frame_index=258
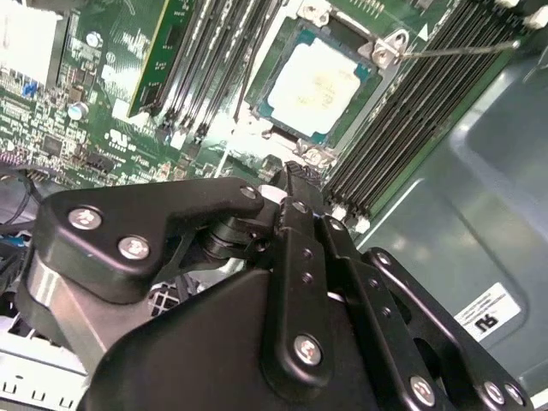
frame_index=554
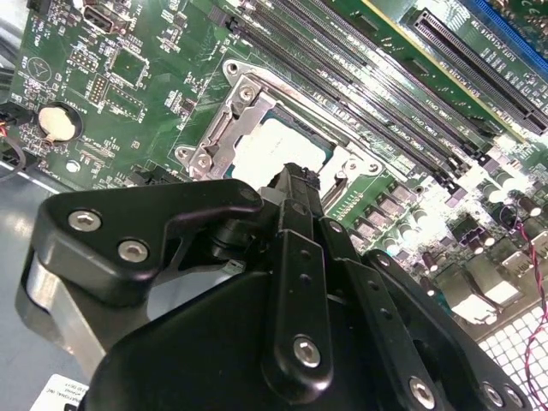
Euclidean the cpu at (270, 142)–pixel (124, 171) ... 92 mm
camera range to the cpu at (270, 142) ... 182 mm
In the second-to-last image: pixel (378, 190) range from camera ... 237 mm
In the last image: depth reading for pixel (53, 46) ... 171 mm
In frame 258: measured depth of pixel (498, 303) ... 143 mm
